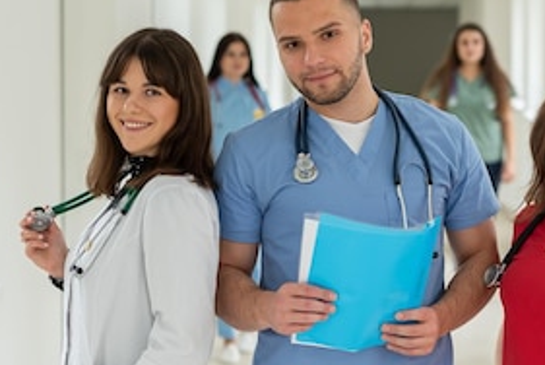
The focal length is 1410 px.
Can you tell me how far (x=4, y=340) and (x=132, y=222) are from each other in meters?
2.31

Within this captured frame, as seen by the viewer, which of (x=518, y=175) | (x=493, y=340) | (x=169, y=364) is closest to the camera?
(x=169, y=364)

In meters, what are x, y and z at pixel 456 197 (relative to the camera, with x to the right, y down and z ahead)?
(0.35, 0.03, 2.63)

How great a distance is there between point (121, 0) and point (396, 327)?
14.0 feet

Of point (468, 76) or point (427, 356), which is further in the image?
point (468, 76)

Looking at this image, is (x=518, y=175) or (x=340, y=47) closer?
(x=340, y=47)

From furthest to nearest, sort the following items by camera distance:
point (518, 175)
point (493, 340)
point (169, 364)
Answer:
1. point (518, 175)
2. point (493, 340)
3. point (169, 364)

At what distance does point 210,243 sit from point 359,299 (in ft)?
0.90

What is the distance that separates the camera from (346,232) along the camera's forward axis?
2.32 m

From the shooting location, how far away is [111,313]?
246cm

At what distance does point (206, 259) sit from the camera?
2.42 metres

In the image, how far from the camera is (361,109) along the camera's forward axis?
2.58 m

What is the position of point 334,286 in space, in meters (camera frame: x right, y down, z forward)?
(0.10, 0.18, 2.38)

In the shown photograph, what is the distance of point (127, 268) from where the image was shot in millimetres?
2437

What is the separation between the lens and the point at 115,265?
96.0 inches

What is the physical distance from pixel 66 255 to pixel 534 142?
2.94 feet

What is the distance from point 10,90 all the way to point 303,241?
2.49 meters

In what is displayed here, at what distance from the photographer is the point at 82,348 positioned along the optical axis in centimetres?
244

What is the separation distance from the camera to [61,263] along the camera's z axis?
8.78 ft

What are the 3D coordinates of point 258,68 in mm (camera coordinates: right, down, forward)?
(-125, -1066, 13283)

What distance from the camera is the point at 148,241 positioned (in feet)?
7.89

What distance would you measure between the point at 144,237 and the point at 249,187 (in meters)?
0.23
